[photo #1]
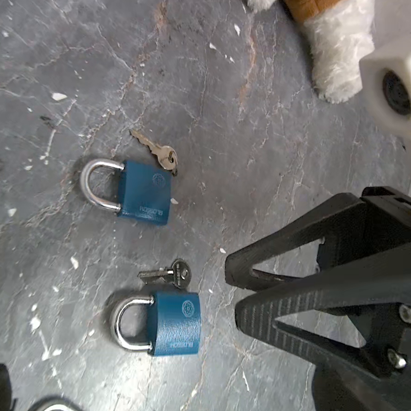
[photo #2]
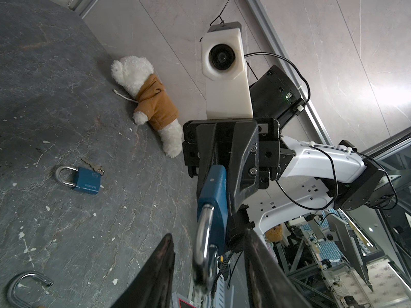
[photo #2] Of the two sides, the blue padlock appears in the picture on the left.
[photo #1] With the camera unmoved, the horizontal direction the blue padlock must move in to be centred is right.
